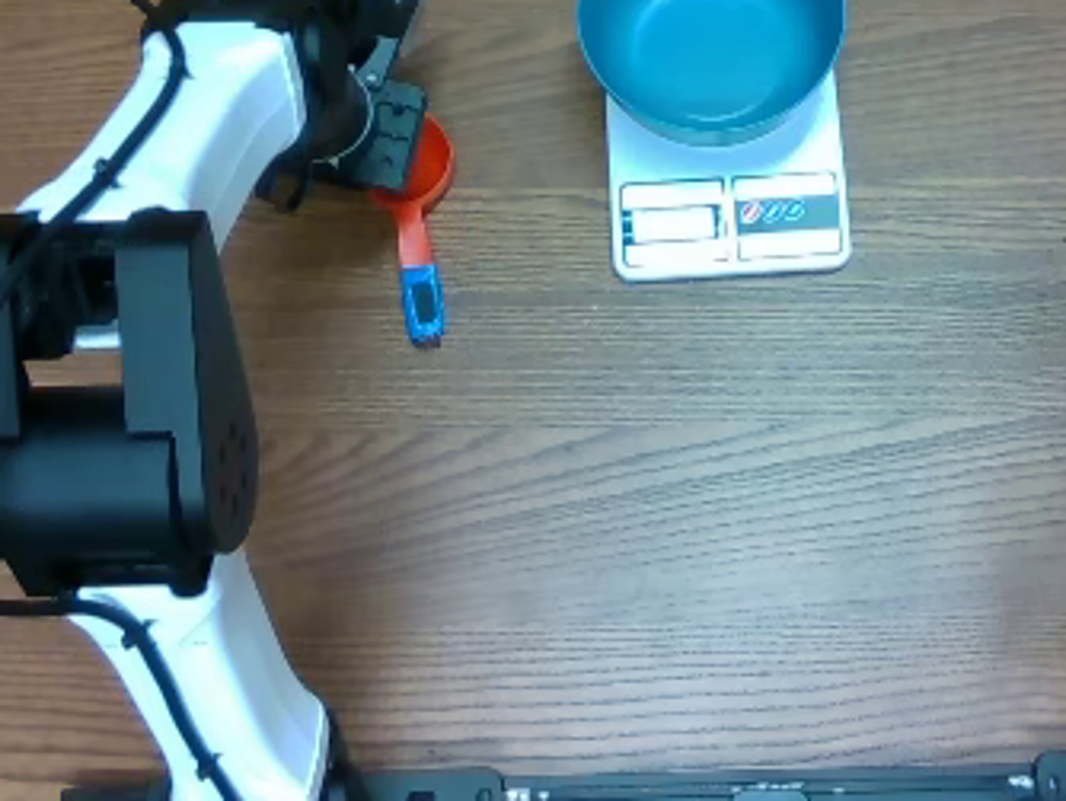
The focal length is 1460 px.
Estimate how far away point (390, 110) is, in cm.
86.2
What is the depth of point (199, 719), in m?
0.60
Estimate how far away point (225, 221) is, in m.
0.58
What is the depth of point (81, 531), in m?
0.50
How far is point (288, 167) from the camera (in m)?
0.86
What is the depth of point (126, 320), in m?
0.49
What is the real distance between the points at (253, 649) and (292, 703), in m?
0.06
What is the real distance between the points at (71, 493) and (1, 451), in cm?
2.9
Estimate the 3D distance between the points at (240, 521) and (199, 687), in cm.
9.6
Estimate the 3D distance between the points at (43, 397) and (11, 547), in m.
0.05
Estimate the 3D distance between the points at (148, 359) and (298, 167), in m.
0.38
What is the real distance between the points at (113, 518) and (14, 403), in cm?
5.1
